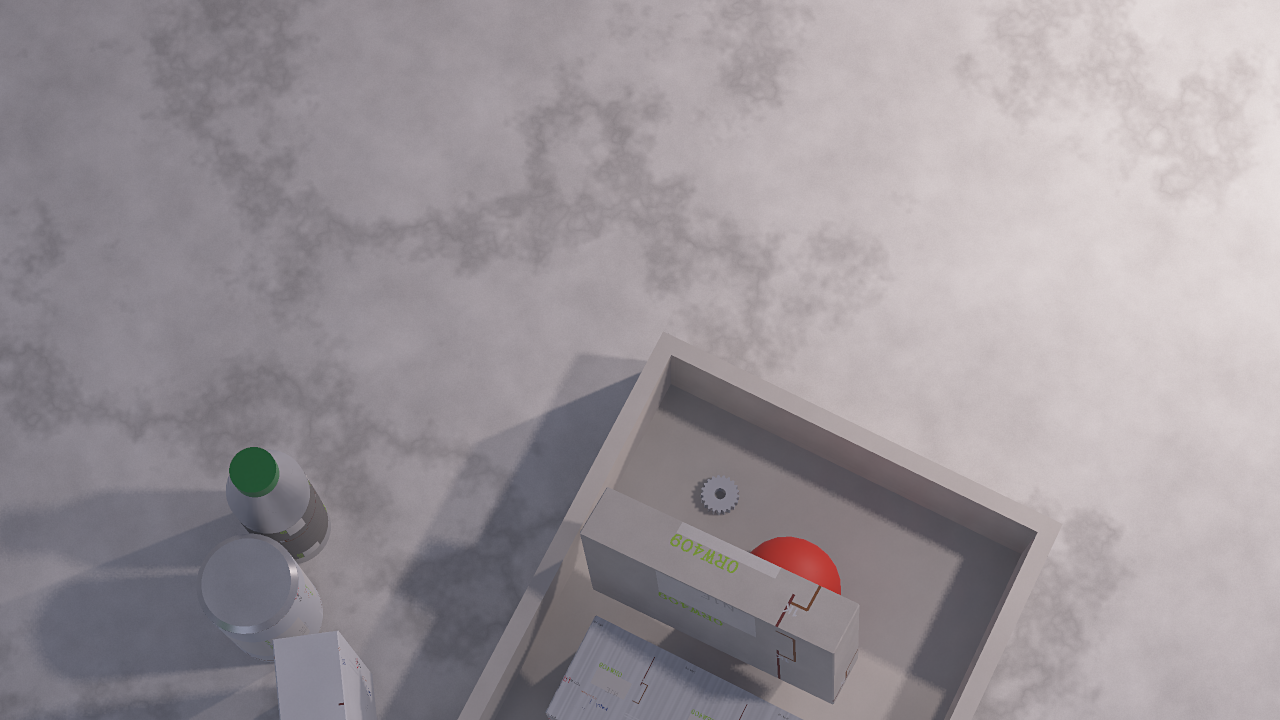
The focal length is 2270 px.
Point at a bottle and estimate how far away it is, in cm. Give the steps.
Location: (277, 501)
Endpoints: (245, 527), (308, 480)
Size in the image = sqrt((308 - 245)**2 + (527 - 480)**2) = 79 px
Actual size ~ 5.1 cm
Distance = focal length * actual size / size in the image = 2270 * 5.1 / 79 = 146.5 cm
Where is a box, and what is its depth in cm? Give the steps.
Location: (721, 595)
Endpoints: (583, 527), (856, 659)
Size in the image = sqrt((856 - 583)**2 + (659 - 527)**2) = 303 px
Actual size ~ 19.4 cm
Distance = focal length * actual size / size in the image = 2270 * 19.4 / 303 = 145.3 cm
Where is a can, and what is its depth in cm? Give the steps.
Location: (257, 594)
Endpoints: (218, 626), (298, 565)
Size in the image = sqrt((298 - 218)**2 + (626 - 565)**2) = 101 px
Actual size ~ 6.4 cm
Distance = focal length * actual size / size in the image = 2270 * 6.4 / 101 = 143.8 cm
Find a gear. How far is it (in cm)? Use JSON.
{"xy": [720, 503], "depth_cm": 159.3}
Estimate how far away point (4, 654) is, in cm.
157.9
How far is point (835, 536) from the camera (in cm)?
159.5
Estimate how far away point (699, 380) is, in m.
1.584
